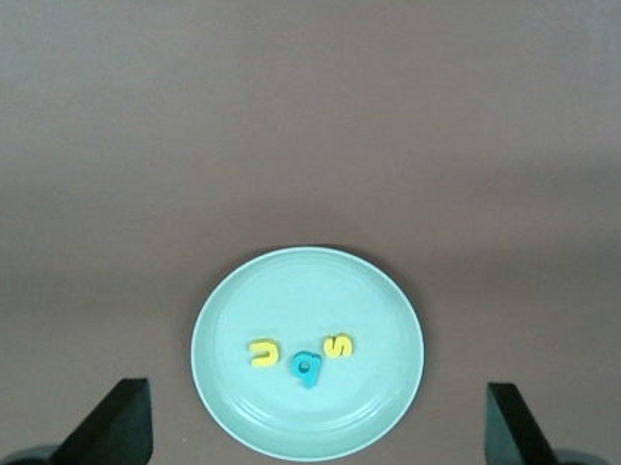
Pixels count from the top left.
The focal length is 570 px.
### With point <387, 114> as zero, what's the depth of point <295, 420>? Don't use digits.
Seven centimetres.

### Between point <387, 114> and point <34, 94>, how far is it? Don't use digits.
Twenty-nine centimetres.

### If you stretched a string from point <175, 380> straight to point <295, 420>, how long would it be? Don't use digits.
Eleven centimetres.

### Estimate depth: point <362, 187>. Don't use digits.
Forty-eight centimetres.

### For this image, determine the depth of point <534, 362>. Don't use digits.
Fifty-one centimetres.

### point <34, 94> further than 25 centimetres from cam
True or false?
True.

